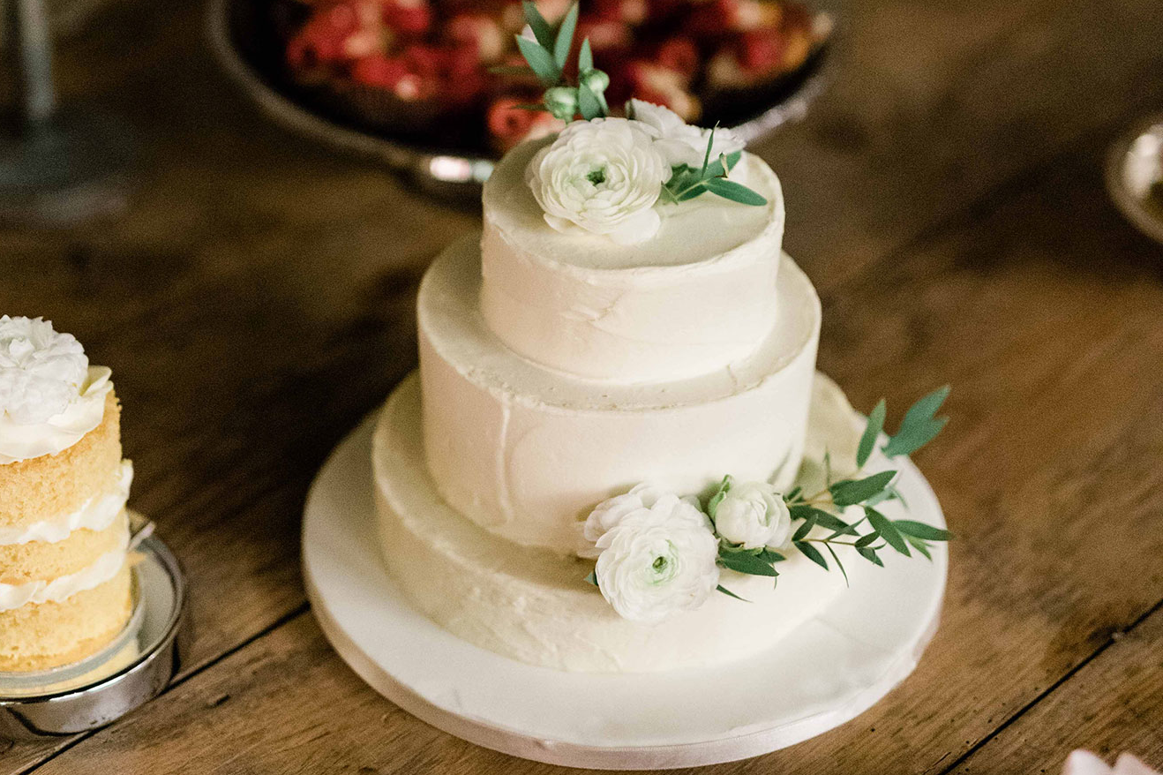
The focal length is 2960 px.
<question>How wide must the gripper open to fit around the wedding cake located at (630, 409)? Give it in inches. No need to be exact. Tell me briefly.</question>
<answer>Looks like 8 inches.</answer>
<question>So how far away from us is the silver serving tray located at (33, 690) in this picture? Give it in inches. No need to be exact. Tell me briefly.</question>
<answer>Close to 43 inches.</answer>
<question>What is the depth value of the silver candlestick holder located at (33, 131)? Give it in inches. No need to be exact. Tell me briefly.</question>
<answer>The camera is 55 inches from the silver candlestick holder located at (33, 131).</answer>
